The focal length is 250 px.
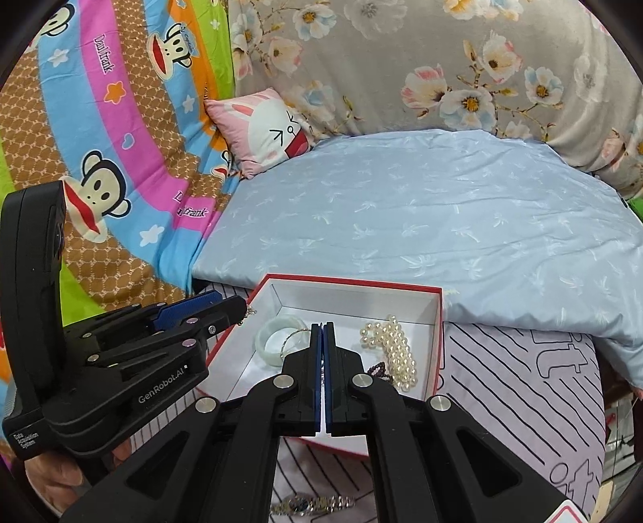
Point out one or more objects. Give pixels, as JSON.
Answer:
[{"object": "silver watch", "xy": [311, 505]}, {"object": "jade bangle", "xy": [273, 336]}]

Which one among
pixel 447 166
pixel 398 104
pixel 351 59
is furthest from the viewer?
pixel 398 104

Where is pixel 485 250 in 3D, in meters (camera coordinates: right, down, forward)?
(0.243, -0.031, 0.315)

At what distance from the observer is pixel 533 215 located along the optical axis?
1.154ft

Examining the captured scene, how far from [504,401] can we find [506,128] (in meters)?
0.945

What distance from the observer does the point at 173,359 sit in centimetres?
8.0

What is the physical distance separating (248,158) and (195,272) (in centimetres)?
52.0

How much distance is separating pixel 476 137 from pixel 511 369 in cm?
82.3

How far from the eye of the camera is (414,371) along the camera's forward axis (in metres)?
0.231

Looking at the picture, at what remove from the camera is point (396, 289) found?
0.895ft

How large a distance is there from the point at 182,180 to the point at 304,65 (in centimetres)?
65.1

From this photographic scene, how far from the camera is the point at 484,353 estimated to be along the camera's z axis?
23.3 cm

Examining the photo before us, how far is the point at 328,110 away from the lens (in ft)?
2.835

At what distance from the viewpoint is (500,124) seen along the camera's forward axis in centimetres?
62.8

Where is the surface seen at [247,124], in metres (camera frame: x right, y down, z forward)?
(-0.262, -0.509, 0.736)

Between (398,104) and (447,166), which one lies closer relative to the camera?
(447,166)

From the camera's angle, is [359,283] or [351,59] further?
[351,59]

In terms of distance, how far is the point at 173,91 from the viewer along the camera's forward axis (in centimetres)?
49.2
